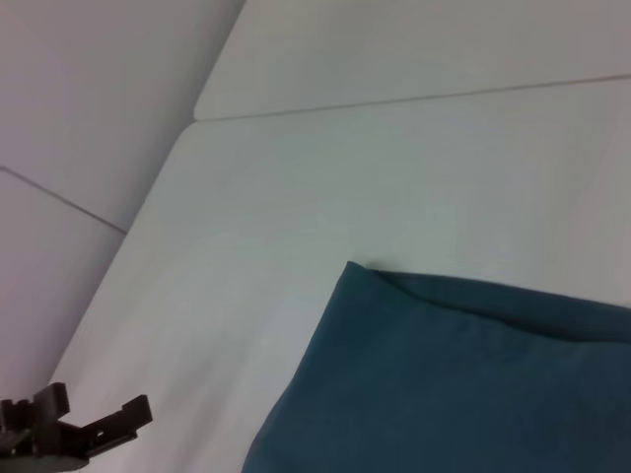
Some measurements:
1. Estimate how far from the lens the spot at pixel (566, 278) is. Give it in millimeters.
346
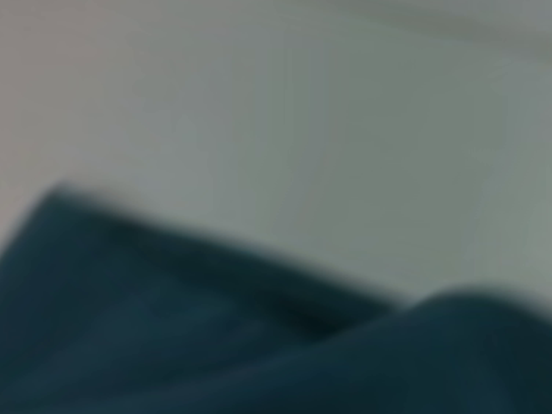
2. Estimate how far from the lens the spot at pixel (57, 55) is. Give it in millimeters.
443
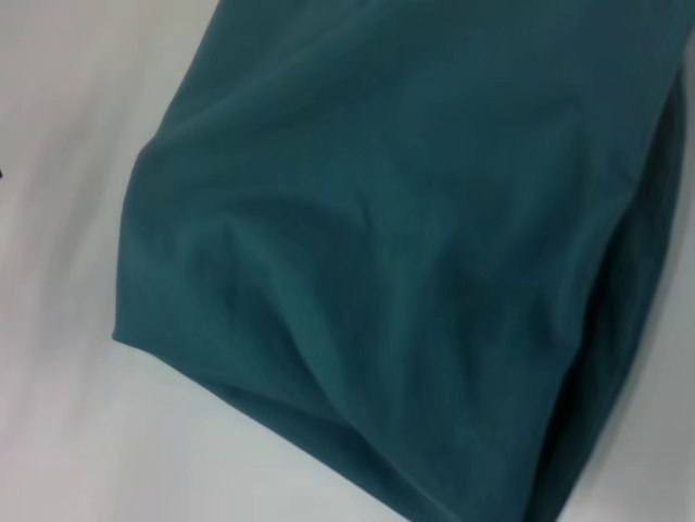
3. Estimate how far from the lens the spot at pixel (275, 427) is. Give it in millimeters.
315
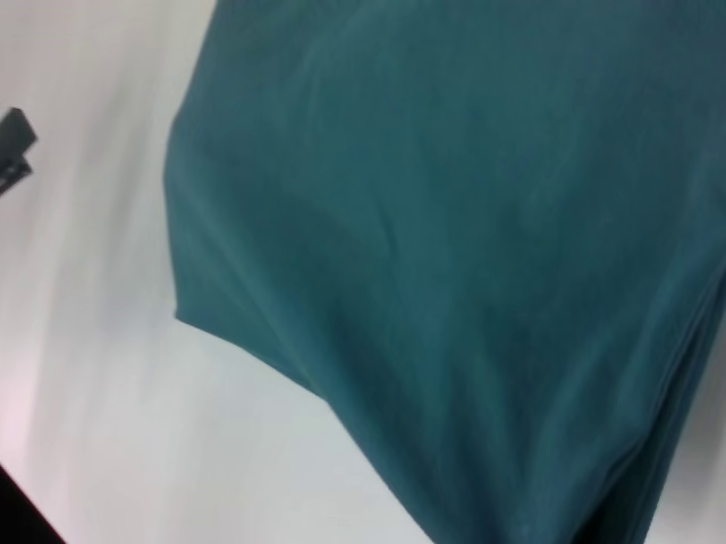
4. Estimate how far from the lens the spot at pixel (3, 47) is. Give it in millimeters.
612
